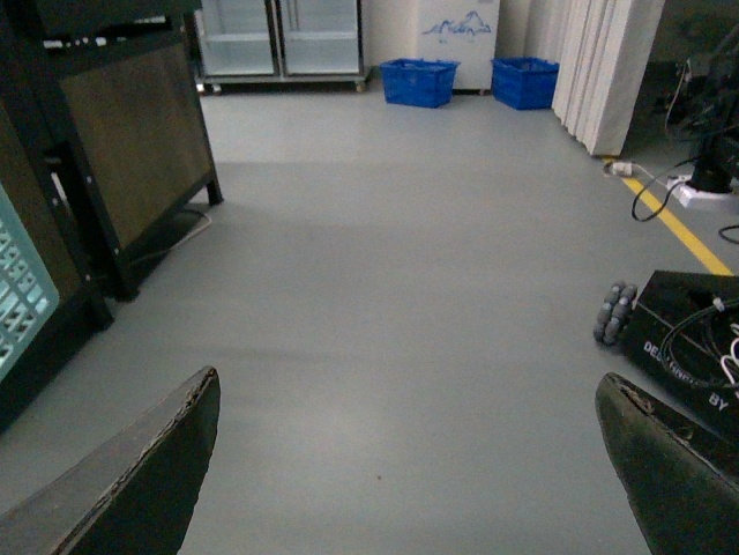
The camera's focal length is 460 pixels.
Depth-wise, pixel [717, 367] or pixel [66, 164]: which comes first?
Pixel [717, 367].
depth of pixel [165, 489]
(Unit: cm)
7.7 centimetres.
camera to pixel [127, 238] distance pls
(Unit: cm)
113.4 centimetres.
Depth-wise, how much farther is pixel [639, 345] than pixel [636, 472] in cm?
77.5 centimetres.
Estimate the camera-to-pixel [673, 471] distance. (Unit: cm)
7.6 centimetres.
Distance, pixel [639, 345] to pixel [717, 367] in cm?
14.7 centimetres.
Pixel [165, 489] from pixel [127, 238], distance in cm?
120.9 centimetres.
